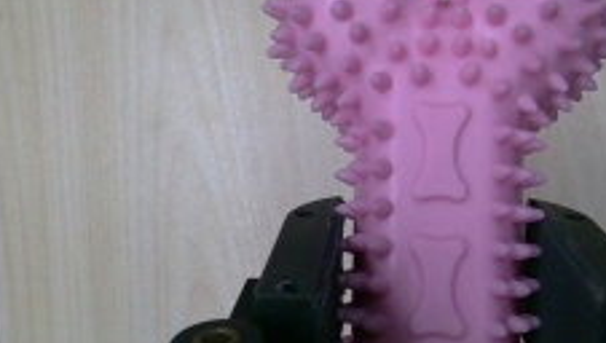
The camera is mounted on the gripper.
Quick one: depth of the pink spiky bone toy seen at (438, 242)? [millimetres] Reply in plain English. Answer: Looking through the camera, the pink spiky bone toy seen at (438, 242) is about 71 millimetres away.
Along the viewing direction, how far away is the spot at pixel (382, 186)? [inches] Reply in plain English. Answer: The range from the camera to the spot at pixel (382, 186) is 2.9 inches.
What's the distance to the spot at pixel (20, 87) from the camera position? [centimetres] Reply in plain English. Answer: From where the picture was taken, the spot at pixel (20, 87) is about 21.1 centimetres away.
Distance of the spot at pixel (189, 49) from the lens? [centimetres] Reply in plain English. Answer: Seen from the camera, the spot at pixel (189, 49) lies at a depth of 19.8 centimetres.
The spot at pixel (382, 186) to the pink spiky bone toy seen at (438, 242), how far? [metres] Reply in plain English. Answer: The estimated distance from the pink spiky bone toy seen at (438, 242) to the spot at pixel (382, 186) is 0.010 metres.
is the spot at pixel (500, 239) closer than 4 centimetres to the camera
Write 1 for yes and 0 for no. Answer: 0
